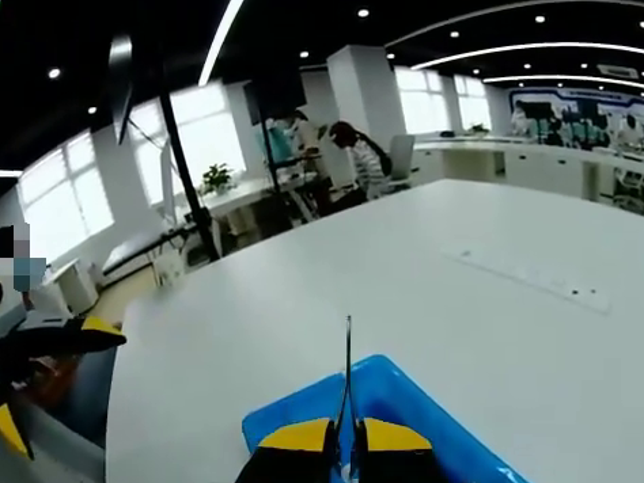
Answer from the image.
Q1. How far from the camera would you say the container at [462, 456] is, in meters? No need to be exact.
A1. 0.12

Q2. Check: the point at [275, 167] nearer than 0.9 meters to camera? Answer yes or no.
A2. No.

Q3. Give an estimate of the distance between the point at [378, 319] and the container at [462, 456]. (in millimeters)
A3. 220

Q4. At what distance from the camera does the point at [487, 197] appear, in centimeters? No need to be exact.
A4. 74

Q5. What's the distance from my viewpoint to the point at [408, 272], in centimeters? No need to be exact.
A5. 43

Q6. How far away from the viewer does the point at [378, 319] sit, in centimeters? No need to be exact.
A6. 34

